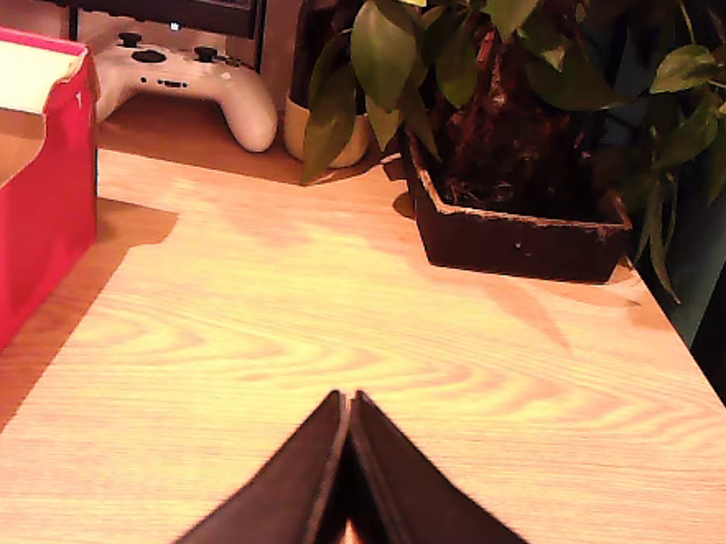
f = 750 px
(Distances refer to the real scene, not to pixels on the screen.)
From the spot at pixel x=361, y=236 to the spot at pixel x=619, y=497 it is 21.9cm.
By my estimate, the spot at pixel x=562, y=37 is 39.9cm from the camera.
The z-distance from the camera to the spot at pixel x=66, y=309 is 36.3cm.
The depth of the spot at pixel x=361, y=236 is 47.3cm.
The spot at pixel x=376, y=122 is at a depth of 49.3cm.
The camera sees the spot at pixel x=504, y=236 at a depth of 44.3cm.
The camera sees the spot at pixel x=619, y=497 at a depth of 32.3cm.
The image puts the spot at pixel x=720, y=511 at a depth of 32.5cm.
